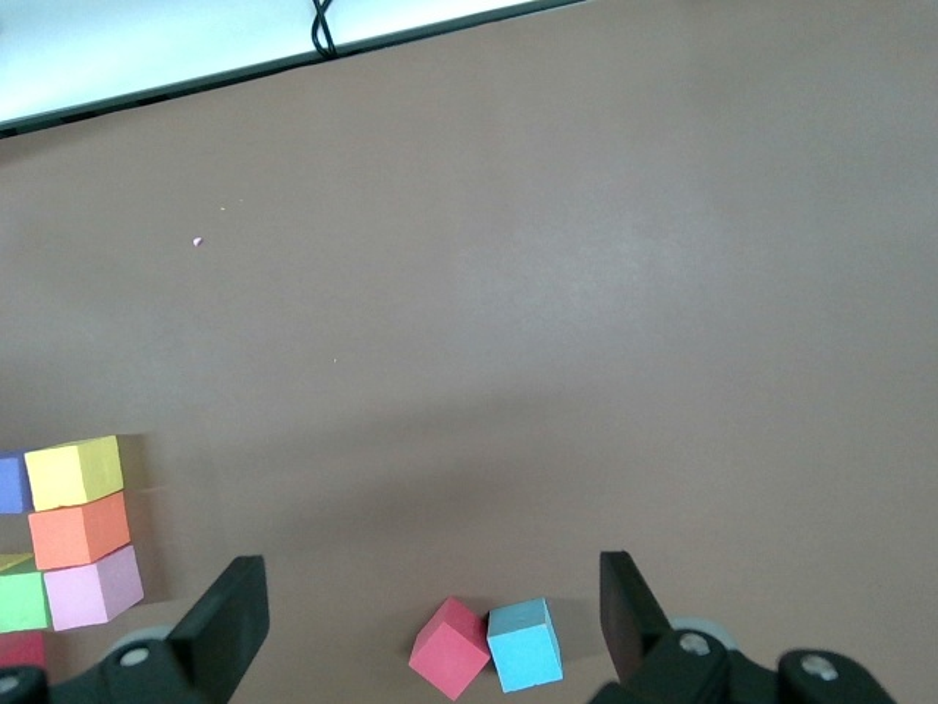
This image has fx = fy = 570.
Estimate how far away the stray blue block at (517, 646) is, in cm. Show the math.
Physical span: about 6.7 cm
Edge pixels: (491, 653), (556, 637)
Apparent span = sqrt((556 - 491)^2 + (653 - 637)^2) = 67 px
Distance = focal length * physical span / apparent span = 570 * 6.7 / 67 = 57.0 cm
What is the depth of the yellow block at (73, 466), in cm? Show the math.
Physical span: about 6.3 cm
Edge pixels: (69, 445), (81, 504)
Apparent span = sqrt((81 - 69)^2 + (504 - 445)^2) = 60 px
Distance = focal length * physical span / apparent span = 570 * 6.3 / 60 = 59.9 cm
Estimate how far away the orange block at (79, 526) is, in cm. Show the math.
Physical span: about 6.2 cm
Edge pixels: (74, 506), (88, 563)
Apparent span = sqrt((88 - 74)^2 + (563 - 506)^2) = 59 px
Distance = focal length * physical span / apparent span = 570 * 6.2 / 59 = 59.9 cm
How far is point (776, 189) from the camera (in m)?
0.58
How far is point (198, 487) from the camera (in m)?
0.64
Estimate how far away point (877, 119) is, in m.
0.57
